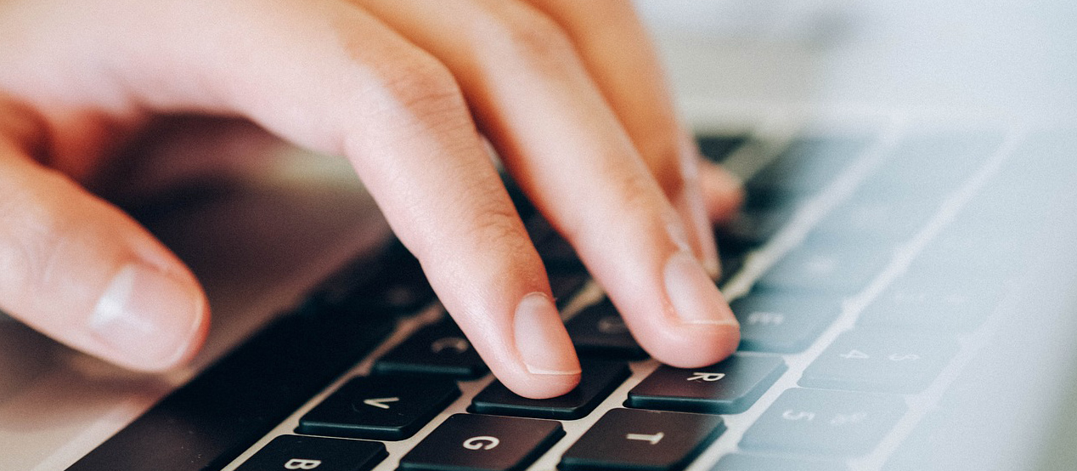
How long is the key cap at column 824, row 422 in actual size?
Around 1.6 centimetres
